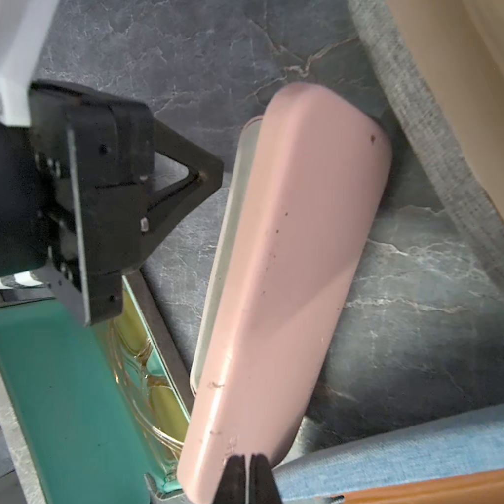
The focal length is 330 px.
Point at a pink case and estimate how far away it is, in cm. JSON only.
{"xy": [324, 151], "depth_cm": 12.1}
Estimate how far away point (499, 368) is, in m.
0.151
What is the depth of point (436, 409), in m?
0.166
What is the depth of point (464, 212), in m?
0.110
